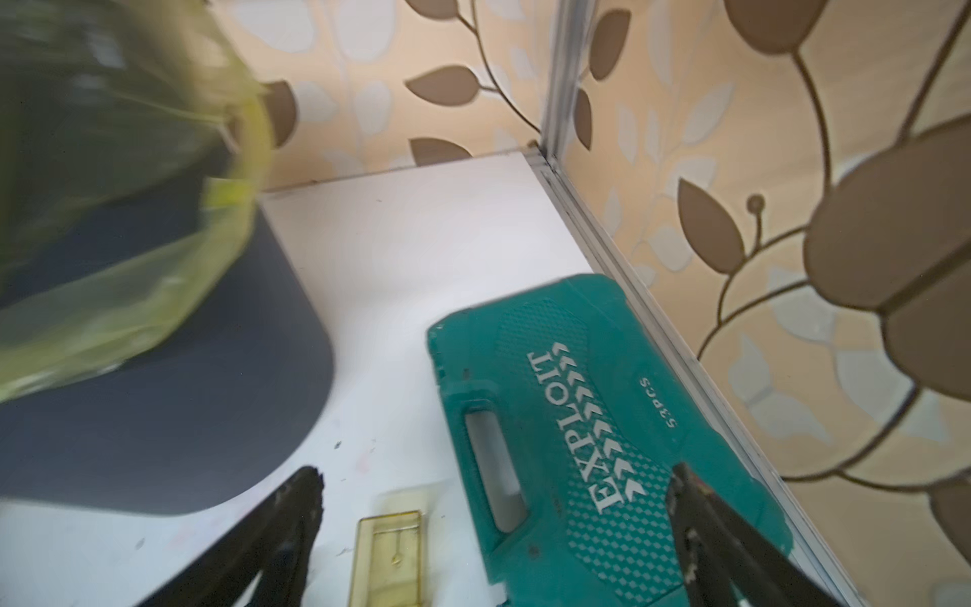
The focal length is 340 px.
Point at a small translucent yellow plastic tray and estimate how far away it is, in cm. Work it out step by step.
Pixel: (386, 578)
Edge pixels: (354, 558), (422, 558)
Span in the image = 422 - 354 = 68 px
Actual span ~ 5.0 cm
Distance from the camera = focal length * actual span / span in the image = 340 * 5.0 / 68 = 25.0 cm
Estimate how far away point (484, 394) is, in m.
0.27
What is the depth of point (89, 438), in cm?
15.5
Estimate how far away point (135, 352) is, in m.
0.14
